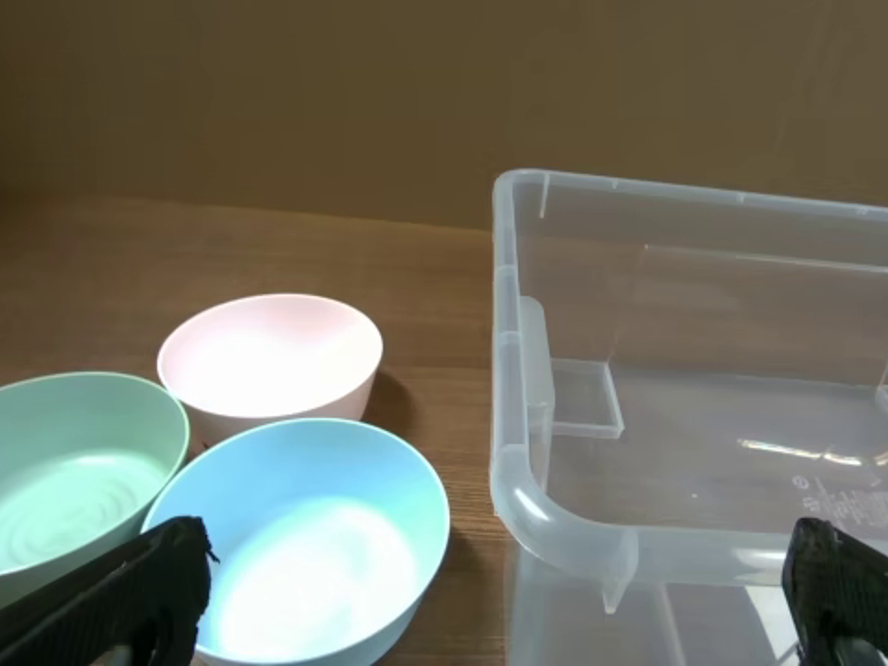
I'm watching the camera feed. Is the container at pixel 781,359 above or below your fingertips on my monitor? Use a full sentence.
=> In the image, the container at pixel 781,359 is above the fingertips.
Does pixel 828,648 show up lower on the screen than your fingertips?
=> Yes.
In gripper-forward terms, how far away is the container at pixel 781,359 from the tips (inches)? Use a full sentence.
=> The forward offset of the container at pixel 781,359 from the gripper's fingertips along the approach axis is 12.0 in.
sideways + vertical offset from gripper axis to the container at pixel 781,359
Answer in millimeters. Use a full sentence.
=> The in-plane displacement from the gripper axis to the container at pixel 781,359 amounts to 200 mm right and 132 mm down.
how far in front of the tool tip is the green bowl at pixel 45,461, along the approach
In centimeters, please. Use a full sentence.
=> The along-axis distance from the fingertips to the green bowl at pixel 45,461 works out to 16.8 cm.
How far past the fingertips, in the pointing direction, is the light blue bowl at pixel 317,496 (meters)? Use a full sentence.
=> The axial distance from the jaws to the light blue bowl at pixel 317,496 is 0.161 m.
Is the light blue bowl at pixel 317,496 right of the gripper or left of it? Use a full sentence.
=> Aligning the TCP with the light blue bowl at pixel 317,496 requires a shift to the left.
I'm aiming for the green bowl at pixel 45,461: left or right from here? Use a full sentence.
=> Compared with the jaws, the green bowl at pixel 45,461 is off to the left.
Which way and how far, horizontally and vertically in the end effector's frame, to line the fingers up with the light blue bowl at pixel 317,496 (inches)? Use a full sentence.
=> The alignment correction needed for the light blue bowl at pixel 317,496 in the gripper's own frame is 3.6 in left and 5.2 in down.
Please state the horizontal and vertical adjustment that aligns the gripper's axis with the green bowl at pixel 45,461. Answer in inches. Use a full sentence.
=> The sideways and vertical offset from the gripper's axis to the green bowl at pixel 45,461 is 9.0 in left and 4.6 in down.
